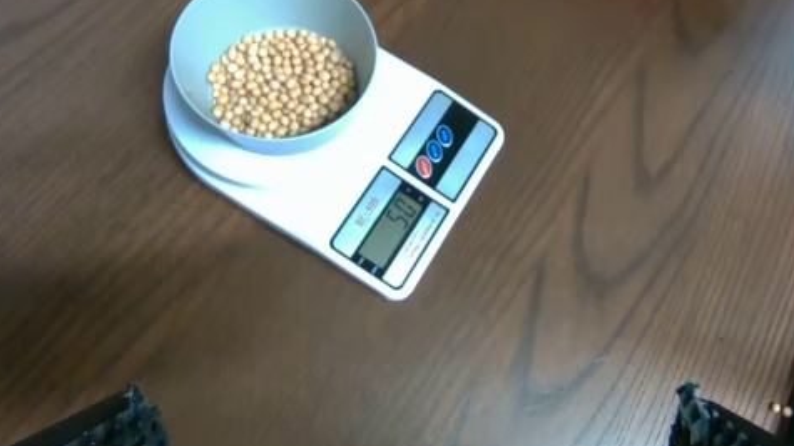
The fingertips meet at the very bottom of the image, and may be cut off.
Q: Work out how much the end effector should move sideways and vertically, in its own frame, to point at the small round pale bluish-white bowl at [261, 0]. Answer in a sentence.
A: Shift 102 millimetres left and 56 millimetres up.
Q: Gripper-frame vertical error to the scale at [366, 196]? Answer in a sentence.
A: Go 63 millimetres down.
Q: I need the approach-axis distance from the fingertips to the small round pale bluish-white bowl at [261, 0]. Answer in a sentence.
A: I'd say 308 millimetres.
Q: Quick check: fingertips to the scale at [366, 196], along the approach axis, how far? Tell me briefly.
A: About 268 millimetres, forward only.
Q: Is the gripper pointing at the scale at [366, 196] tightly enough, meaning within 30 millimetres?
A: no
